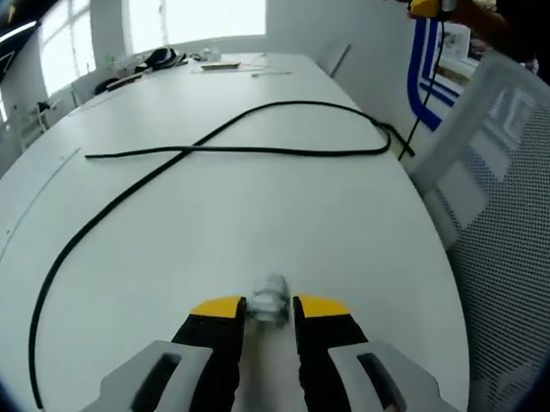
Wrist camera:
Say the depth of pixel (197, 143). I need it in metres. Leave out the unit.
0.246
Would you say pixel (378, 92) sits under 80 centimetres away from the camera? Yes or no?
no
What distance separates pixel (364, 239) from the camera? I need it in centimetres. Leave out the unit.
15.9
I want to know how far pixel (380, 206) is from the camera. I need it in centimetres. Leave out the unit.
18.6
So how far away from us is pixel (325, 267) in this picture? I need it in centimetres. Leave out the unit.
14.1
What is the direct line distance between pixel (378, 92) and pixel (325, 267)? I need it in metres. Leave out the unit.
2.483
